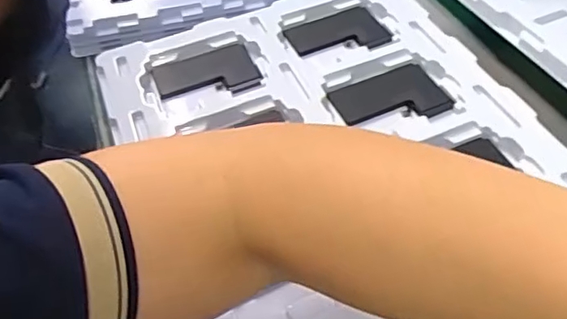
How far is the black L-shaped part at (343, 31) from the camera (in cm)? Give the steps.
Opposite edges: (293, 48), (379, 22)
True size ~ 7.9 cm
Size in pixels = sqrt((379 - 293)**2 + (48 - 22)**2) = 90 px
Focal length ~ 570 px
Depth = focal length * true size / size in pixels = 570 * 7.9 / 90 = 50.0 cm
